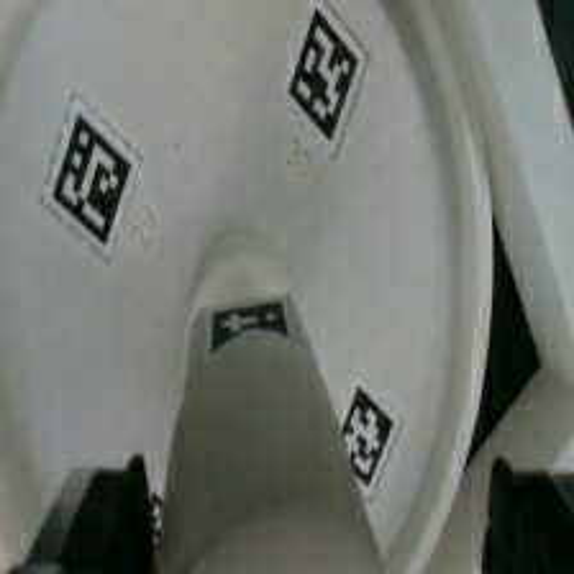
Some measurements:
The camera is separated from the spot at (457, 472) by 17.4 cm.
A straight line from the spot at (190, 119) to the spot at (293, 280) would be 5.3 cm long.
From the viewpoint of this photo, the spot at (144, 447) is 16.4 cm away.
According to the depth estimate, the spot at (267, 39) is 15.1 cm from the camera.
